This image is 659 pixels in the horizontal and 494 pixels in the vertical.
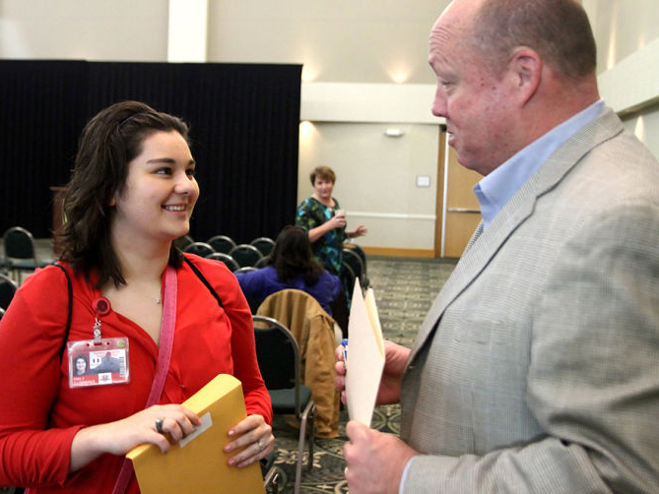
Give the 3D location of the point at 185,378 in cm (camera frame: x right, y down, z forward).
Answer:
(-33, 30, 143)

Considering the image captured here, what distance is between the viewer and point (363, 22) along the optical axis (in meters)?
13.2

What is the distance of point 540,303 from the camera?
834mm

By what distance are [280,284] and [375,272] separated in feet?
24.3

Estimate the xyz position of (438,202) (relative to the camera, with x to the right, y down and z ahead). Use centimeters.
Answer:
(230, -94, 1336)

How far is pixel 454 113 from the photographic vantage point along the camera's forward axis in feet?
3.44

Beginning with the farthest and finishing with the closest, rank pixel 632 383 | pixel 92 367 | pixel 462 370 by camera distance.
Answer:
pixel 92 367
pixel 462 370
pixel 632 383

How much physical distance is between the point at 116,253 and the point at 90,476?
501 mm

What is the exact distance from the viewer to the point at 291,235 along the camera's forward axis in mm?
3999

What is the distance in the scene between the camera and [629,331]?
0.77 meters

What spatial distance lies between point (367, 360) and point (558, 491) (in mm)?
325

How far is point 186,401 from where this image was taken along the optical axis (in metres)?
1.30

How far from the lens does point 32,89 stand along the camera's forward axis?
1315 cm

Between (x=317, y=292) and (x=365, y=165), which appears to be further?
(x=365, y=165)

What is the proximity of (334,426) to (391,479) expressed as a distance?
10.0 ft

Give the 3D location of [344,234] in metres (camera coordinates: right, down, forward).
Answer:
(0.14, -0.12, 6.01)

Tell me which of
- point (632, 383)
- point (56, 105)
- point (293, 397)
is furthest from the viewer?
point (56, 105)

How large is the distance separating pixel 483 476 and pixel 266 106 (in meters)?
12.2

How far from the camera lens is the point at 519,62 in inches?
37.9

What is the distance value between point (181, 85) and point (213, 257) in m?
8.12

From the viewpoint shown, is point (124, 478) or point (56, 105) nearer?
point (124, 478)

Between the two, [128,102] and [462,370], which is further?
[128,102]

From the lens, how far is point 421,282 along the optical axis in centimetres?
1021
